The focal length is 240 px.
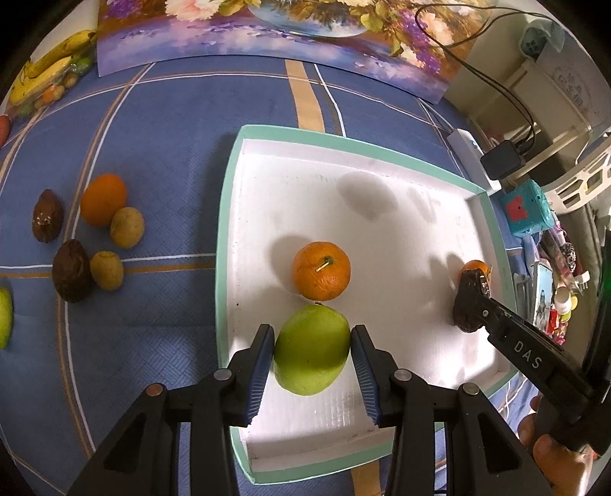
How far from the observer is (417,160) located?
19.1cm

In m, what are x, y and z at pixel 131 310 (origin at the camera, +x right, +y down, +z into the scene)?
(-0.113, 0.027, 0.116)

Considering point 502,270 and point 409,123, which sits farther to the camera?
point 409,123

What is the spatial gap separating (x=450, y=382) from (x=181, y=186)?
0.917 ft

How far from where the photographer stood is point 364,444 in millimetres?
127

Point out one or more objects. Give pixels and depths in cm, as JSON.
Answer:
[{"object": "blue checked tablecloth", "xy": [160, 125], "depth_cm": 15.1}]

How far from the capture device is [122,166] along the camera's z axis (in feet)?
0.436

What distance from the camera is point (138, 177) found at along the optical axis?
13.6 cm

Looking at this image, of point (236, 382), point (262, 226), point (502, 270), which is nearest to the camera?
point (236, 382)

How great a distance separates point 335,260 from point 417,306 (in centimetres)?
9.3

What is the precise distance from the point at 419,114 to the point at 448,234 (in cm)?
22.7

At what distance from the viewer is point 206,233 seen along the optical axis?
0.145m

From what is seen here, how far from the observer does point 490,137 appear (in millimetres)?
372

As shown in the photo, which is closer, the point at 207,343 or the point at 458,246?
the point at 207,343

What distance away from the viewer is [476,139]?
362mm

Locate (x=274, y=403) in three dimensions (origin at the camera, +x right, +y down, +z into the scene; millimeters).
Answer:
(-22, 85, 128)

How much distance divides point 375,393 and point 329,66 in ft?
1.287

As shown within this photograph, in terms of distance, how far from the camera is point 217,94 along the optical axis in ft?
0.580
